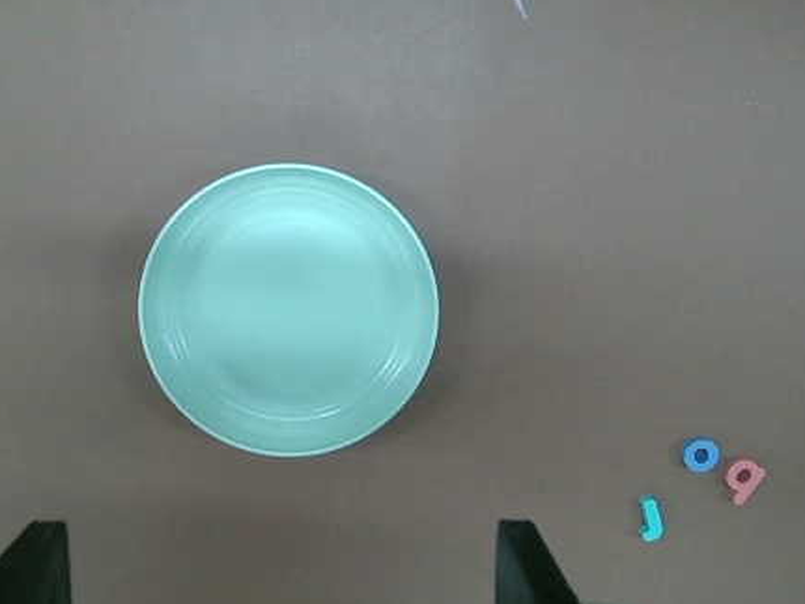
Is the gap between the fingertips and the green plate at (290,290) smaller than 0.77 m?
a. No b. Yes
b
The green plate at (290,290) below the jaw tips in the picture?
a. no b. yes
a
